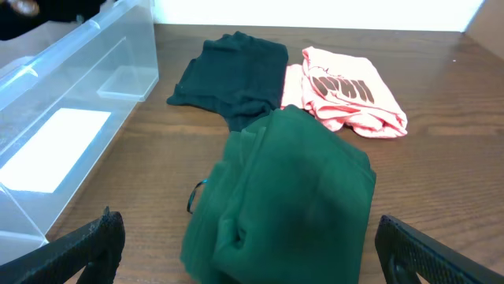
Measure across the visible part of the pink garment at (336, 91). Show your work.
Actual span ≈ 15.5 cm
Edges: (285, 81), (397, 104)
Span in pixels = √((397 − 285)² + (104 − 81)²) = 114 px
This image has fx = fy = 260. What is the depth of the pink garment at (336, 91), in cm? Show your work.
Depth = focal length × actual span ÷ span in pixels = 260 × 15.5 ÷ 114 = 35.4 cm
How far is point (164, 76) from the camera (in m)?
0.408
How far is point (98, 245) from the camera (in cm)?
8.1
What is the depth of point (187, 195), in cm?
25.8
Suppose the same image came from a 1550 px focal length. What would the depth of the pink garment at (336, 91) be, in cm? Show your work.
Depth = focal length × actual span ÷ span in pixels = 1550 × 15.5 ÷ 114 = 210.7 cm
